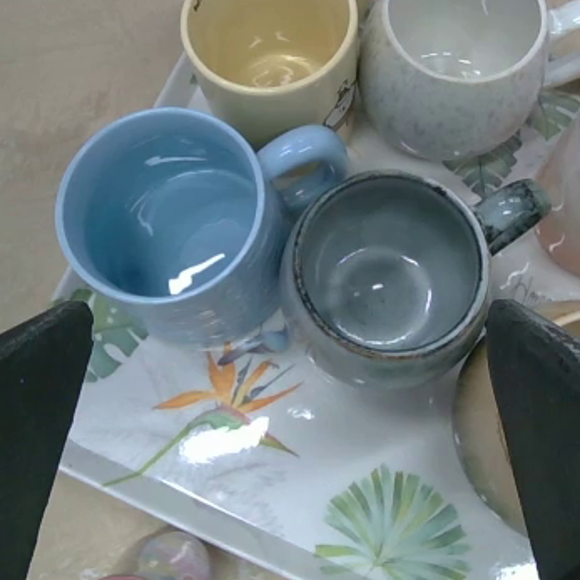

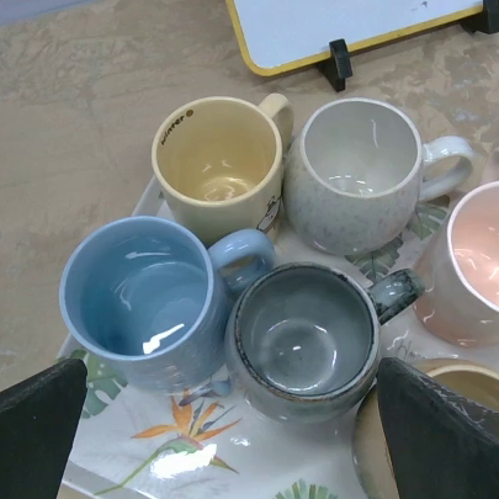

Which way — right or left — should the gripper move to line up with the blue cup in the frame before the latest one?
Left.
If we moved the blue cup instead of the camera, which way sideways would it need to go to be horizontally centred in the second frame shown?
Right.
